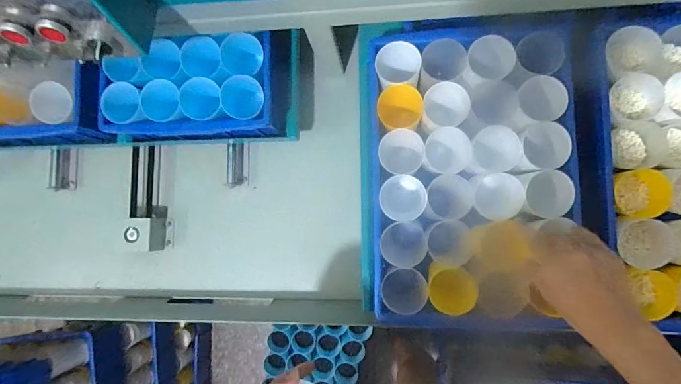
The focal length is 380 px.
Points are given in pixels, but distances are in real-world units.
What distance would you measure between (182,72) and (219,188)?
0.827 feet

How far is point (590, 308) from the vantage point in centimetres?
37.1

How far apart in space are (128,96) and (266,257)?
1.294 feet

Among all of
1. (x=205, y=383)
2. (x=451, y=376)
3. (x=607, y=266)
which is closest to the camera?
(x=607, y=266)

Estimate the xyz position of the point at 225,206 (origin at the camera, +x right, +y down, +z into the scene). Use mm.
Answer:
(-238, 29, 793)

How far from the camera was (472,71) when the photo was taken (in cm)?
56.0

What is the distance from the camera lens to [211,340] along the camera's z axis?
49.68 inches

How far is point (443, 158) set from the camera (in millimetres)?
637

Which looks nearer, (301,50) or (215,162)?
(301,50)

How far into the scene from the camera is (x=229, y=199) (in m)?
0.80

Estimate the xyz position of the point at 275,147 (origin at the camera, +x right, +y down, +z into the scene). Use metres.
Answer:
(-0.129, -0.087, 0.761)

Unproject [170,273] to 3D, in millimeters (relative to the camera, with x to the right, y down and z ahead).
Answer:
(-326, 155, 736)

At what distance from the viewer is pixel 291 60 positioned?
677 mm

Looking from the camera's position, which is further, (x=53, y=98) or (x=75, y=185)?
(x=75, y=185)

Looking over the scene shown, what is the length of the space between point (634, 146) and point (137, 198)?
0.83 metres

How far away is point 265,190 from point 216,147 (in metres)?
0.13

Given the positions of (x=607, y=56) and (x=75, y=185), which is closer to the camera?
(x=607, y=56)

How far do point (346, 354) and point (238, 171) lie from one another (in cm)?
58.7

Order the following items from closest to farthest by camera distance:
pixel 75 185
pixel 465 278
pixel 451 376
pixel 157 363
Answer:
pixel 465 278
pixel 75 185
pixel 451 376
pixel 157 363

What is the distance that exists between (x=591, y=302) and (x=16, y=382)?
96.6 centimetres

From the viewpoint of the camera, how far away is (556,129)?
0.53m

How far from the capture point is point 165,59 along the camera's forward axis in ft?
2.03

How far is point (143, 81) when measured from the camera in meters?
0.63
